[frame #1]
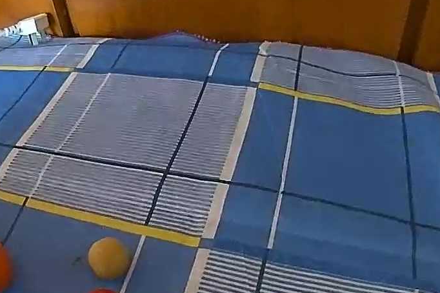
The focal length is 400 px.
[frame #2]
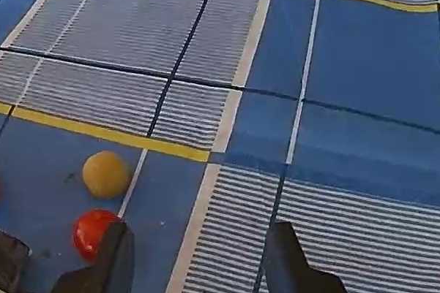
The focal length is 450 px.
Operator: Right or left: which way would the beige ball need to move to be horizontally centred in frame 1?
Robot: right
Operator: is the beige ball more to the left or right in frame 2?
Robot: left
